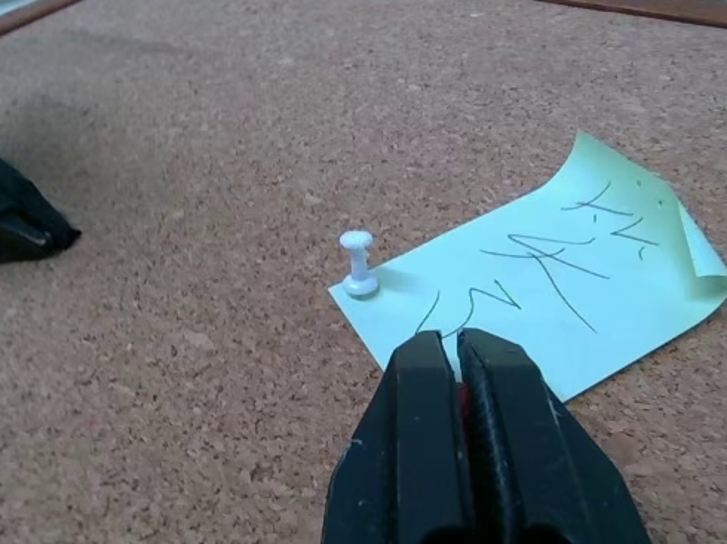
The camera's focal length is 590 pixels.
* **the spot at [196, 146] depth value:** 18.1 cm.
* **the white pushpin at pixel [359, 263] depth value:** 12.3 cm.
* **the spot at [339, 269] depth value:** 13.4 cm.
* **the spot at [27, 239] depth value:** 14.6 cm.
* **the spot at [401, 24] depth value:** 22.7 cm.
